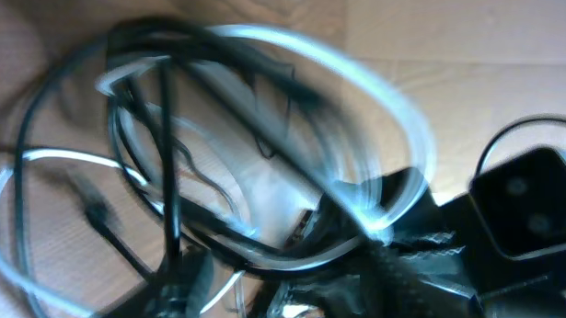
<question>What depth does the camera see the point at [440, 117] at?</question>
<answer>34 inches</answer>
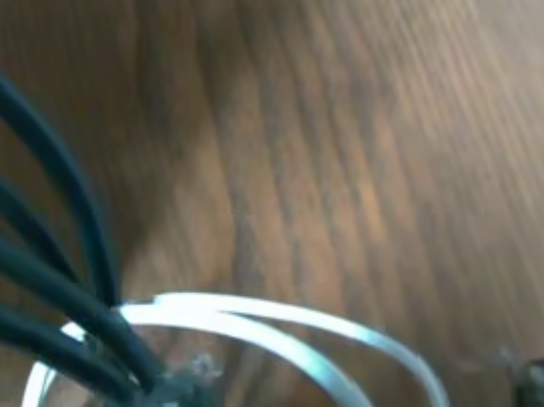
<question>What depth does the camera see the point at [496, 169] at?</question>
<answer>9 inches</answer>
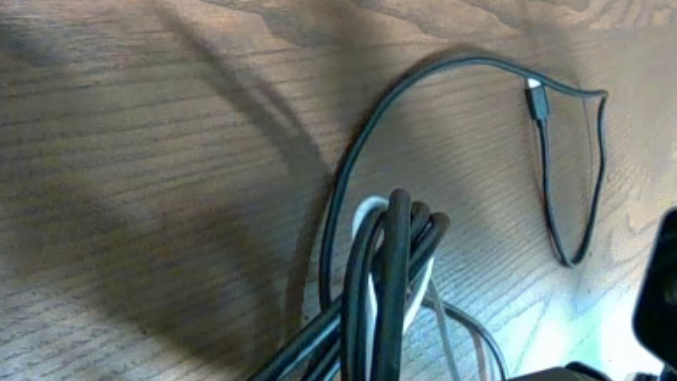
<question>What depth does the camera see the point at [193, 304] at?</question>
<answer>7 inches</answer>
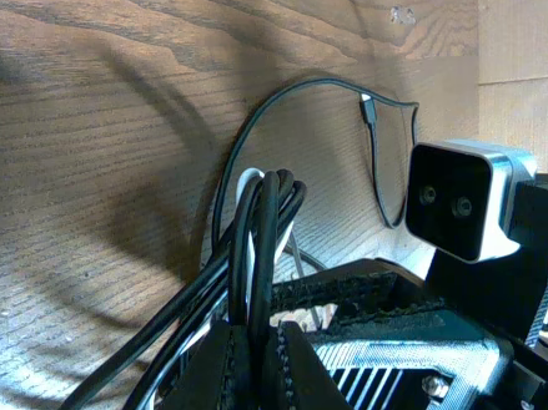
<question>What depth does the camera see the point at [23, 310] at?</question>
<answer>5 inches</answer>
